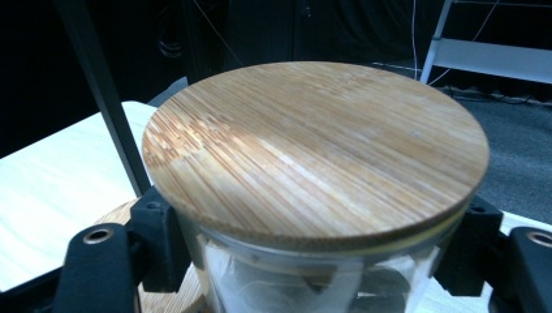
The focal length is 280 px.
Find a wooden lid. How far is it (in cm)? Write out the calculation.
Position in the image: (313, 155)
Edge pixels: (145, 156), (487, 156)
Apparent size = 487 - 145 = 342 px
Actual size ≈ 7.3 cm
Distance = focal length * actual size / apparent size = 280 * 7.3 / 342 = 6.0 cm
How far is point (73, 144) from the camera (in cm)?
37.0
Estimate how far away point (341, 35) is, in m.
1.927
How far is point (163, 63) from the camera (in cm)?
146.9
